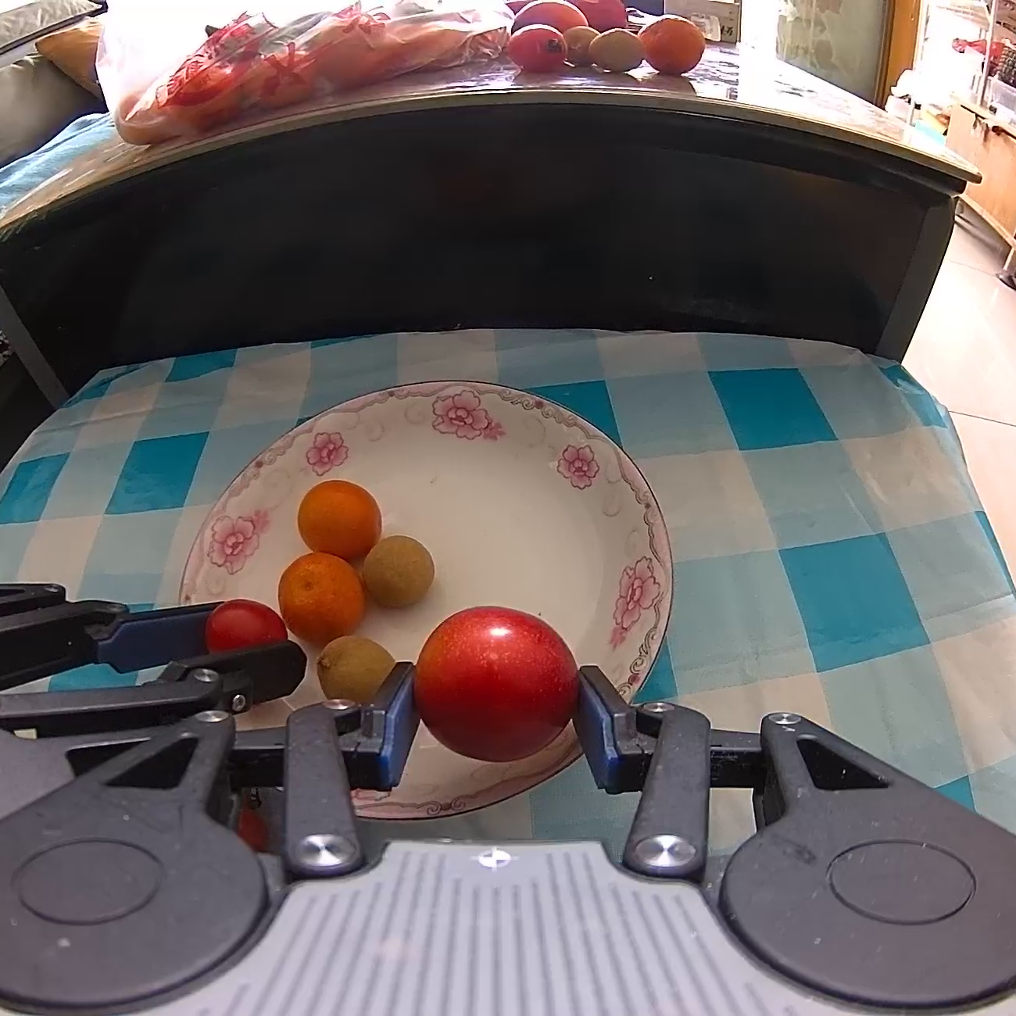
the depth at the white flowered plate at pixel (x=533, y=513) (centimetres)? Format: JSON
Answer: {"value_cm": 23.6}
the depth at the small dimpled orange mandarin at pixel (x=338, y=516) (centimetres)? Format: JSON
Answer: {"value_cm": 21.5}
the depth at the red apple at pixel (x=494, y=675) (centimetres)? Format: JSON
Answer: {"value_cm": 12.0}
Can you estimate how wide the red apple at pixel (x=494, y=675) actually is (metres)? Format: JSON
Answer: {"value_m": 0.036}
